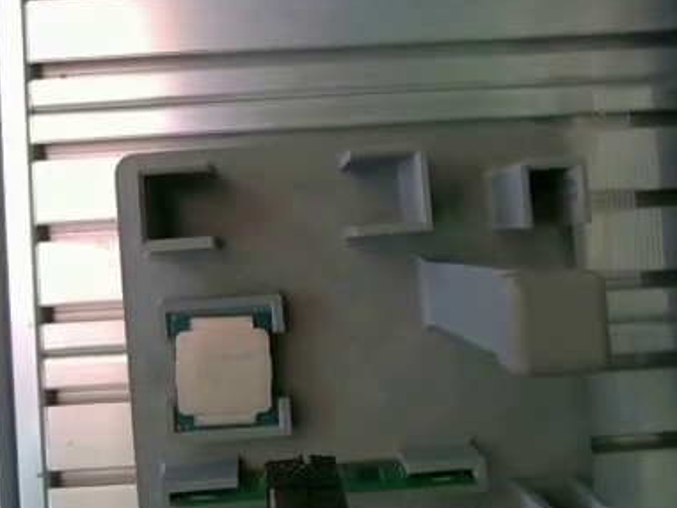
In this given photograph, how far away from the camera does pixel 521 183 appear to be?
0.310 meters

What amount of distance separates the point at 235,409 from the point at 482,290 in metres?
0.137

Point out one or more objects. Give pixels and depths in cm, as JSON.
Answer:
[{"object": "cpu", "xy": [224, 373], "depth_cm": 32.0}, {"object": "grey fixture", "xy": [354, 297], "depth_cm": 34.2}]

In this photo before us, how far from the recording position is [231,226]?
0.335 m

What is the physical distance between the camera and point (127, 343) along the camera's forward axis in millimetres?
330

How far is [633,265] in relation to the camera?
0.364m

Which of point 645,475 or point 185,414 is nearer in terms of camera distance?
point 185,414

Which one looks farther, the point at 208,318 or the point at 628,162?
the point at 628,162

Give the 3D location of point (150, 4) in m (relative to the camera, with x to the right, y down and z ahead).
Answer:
(-0.093, -0.123, 0.334)

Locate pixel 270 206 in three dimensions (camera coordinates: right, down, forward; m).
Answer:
(-0.033, -0.023, 0.337)

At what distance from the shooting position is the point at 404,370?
1.135ft

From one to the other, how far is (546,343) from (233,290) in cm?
16.7

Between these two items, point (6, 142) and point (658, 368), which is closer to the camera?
point (6, 142)

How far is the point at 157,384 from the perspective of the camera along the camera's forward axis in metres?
0.330

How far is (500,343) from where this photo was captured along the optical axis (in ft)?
0.721

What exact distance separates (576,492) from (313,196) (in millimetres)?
183

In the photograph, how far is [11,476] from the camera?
13.14 inches

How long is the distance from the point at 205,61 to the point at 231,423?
17.4 cm
